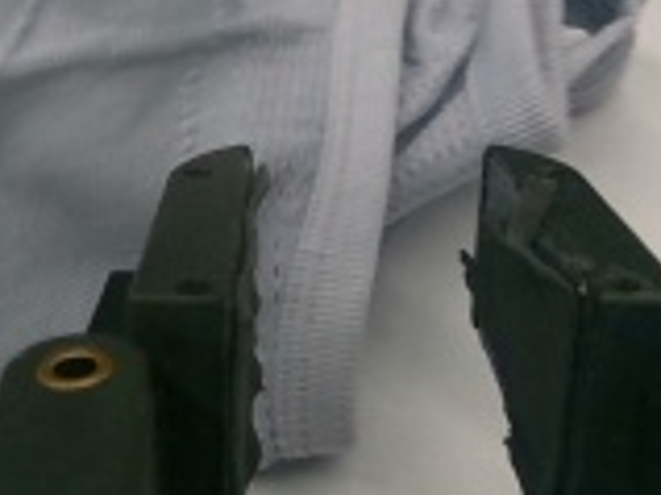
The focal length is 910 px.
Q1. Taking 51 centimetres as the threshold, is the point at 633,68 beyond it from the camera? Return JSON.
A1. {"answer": false}

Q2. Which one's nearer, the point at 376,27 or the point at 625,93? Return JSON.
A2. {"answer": "point at 376,27"}

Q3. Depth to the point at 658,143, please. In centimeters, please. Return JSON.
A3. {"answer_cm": 23.1}

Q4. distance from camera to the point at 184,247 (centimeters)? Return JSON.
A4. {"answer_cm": 8.2}

